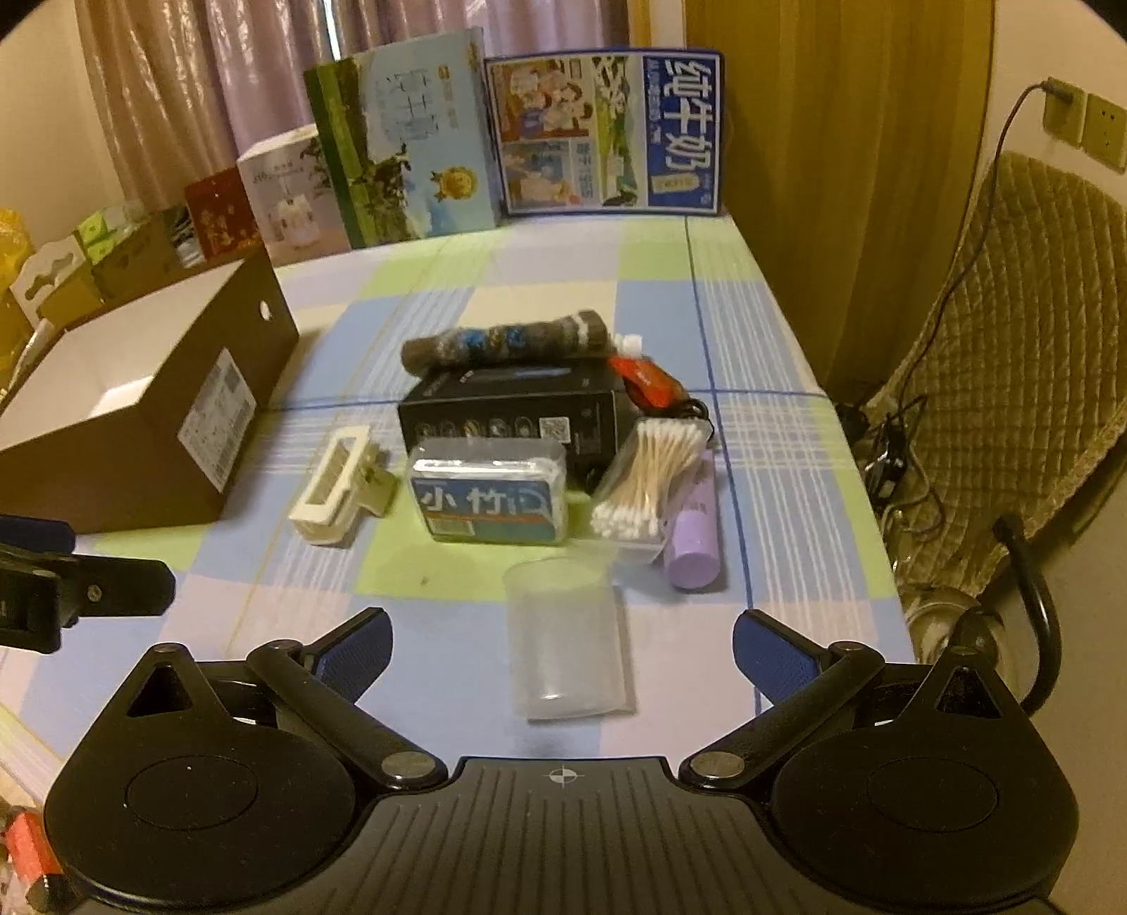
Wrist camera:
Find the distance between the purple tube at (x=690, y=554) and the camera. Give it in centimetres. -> The depth of the purple tube at (x=690, y=554) is 25.4 centimetres.
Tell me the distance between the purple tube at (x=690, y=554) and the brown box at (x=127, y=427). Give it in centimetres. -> The distance separating the purple tube at (x=690, y=554) and the brown box at (x=127, y=427) is roughly 36.0 centimetres.
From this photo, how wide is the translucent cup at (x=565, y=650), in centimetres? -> The width of the translucent cup at (x=565, y=650) is 5.5 centimetres.
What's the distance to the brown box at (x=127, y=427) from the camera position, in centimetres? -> The distance from the camera to the brown box at (x=127, y=427) is 26.2 centimetres.
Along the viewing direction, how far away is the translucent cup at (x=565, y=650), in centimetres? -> From the lens, the translucent cup at (x=565, y=650) is about 25.4 centimetres away.
